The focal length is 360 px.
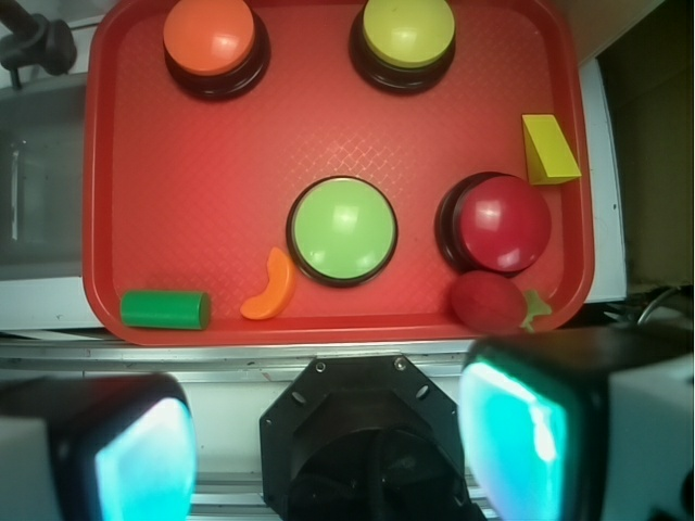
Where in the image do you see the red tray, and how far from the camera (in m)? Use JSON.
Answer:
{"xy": [218, 163], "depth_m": 0.291}

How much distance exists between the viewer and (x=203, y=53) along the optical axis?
0.854 ft

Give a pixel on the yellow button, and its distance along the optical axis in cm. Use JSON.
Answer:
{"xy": [407, 32], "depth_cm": 25.7}

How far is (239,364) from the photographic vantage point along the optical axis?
0.29 meters

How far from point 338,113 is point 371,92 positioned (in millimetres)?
33

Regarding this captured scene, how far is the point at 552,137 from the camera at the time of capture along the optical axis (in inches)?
11.07

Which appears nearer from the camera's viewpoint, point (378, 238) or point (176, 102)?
point (378, 238)

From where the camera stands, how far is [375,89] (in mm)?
293

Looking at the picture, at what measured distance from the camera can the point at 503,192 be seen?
0.844 ft

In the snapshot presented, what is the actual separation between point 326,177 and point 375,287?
0.10 meters

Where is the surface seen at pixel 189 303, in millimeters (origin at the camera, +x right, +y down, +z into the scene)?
(-105, 28, 265)

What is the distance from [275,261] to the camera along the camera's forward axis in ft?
0.94

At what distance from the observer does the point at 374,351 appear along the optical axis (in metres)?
0.28

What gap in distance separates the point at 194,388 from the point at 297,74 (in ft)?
0.89

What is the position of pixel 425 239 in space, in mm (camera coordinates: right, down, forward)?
(77, -21, 289)

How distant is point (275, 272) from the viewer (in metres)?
0.28

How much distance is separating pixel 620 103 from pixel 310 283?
322mm
